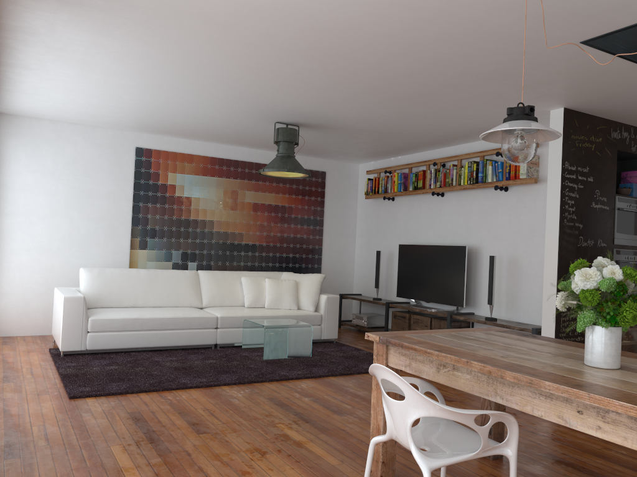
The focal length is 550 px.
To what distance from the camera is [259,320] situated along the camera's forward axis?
5.96 metres

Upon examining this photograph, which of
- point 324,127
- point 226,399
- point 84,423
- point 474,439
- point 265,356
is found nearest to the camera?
point 474,439

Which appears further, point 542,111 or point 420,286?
point 420,286

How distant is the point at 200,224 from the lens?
7.32 metres

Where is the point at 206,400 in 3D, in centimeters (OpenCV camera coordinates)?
(-82, 119, 405)

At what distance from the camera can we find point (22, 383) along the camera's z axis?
4277 mm

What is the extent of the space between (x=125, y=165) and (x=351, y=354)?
3603 mm

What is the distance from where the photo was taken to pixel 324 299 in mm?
6647

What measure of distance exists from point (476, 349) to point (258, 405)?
2019 mm

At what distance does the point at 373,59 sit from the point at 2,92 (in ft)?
12.1

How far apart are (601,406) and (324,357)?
4.20m

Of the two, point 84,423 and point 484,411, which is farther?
point 84,423

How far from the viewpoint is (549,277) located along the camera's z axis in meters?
4.90

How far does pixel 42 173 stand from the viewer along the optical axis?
639 cm

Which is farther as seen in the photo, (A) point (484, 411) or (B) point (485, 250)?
(B) point (485, 250)

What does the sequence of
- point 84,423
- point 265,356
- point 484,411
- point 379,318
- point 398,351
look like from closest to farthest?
point 484,411, point 398,351, point 84,423, point 265,356, point 379,318

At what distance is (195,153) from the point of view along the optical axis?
7283 millimetres

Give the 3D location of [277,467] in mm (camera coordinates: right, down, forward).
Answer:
(-213, 1200, 2888)

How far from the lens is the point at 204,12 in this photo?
127 inches

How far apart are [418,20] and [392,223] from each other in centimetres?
473

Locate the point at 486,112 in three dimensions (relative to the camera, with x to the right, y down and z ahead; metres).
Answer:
(1.57, -1.18, 5.14)

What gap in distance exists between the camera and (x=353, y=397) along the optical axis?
4.35 meters

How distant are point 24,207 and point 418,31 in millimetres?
5015
